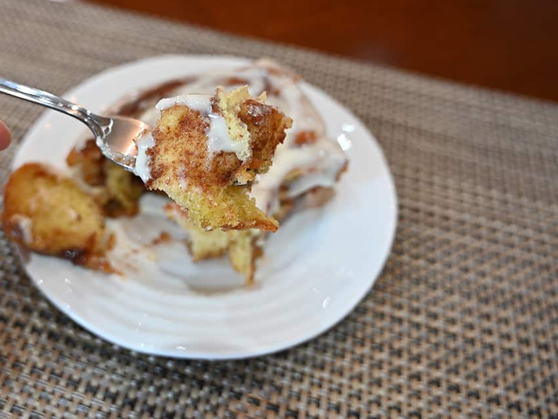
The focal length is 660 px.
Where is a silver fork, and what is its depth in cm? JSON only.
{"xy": [101, 126], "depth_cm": 27.7}
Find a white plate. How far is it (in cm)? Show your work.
Pixel: (168, 271)
Edge pixels: (32, 256), (386, 256)
Apparent span = 386 - 32 = 354 px
Actual span: about 15.4 cm
Depth = focal length * actual span / apparent span = 660 * 15.4 / 354 = 28.7 cm
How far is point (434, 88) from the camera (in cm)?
42.1
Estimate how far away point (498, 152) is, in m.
0.379
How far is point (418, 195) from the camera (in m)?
0.350
